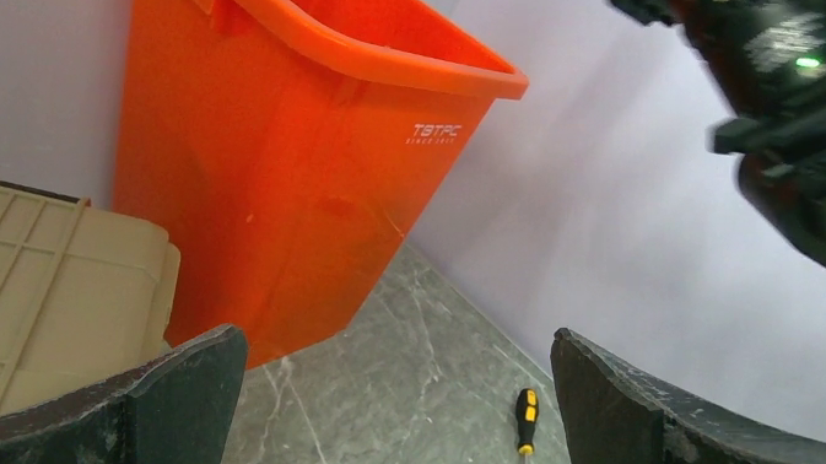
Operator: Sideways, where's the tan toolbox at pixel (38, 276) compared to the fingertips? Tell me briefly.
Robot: Probably 20.6 cm left.
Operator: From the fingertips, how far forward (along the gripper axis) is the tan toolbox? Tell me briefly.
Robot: Looks like 10.0 cm.
